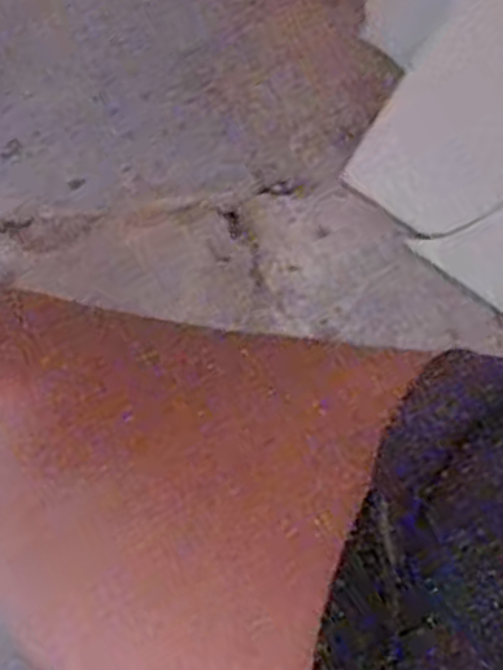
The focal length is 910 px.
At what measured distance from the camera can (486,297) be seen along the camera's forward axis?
2.132ft

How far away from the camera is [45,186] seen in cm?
65.7

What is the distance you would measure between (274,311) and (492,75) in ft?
0.730

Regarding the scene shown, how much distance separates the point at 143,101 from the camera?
27.07 inches

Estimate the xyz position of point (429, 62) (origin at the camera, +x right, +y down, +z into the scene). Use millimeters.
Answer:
(128, -196, 649)

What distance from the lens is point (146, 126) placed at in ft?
2.241

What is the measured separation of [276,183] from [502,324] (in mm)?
184

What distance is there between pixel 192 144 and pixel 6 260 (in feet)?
0.540

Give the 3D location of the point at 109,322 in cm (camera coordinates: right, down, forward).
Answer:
(-9.7, -0.9, 62.0)

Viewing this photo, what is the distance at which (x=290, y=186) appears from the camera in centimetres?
66.9

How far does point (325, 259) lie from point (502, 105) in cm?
16.0

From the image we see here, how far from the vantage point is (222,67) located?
0.697 m

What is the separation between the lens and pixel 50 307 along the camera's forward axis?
622mm

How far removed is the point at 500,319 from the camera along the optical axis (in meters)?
0.648

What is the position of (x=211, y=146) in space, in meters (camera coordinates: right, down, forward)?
(-0.030, -0.143, 0.680)

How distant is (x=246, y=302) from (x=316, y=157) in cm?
12.5

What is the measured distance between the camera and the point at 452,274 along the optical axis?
652 millimetres

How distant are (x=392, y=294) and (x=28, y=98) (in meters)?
0.309
